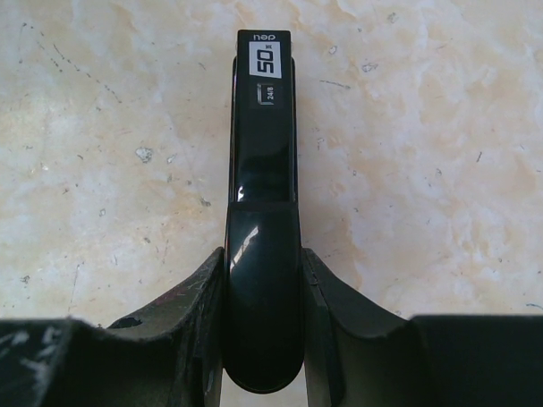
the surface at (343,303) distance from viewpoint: 8.8 cm
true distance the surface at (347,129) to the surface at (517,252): 13.5 cm
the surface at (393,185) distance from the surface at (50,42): 21.3 cm
